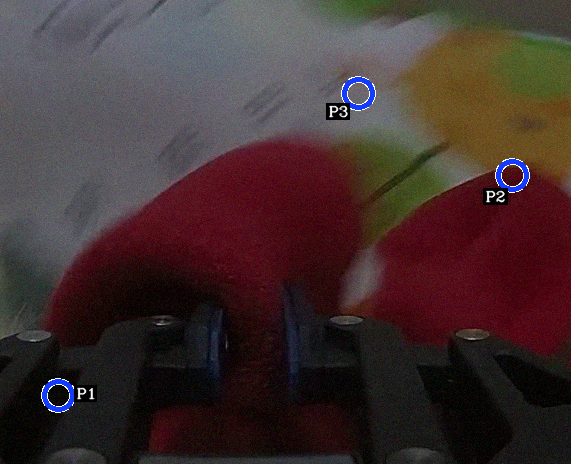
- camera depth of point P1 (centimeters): 8.1
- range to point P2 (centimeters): 34.6
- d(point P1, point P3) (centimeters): 55.2
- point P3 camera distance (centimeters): 59.5
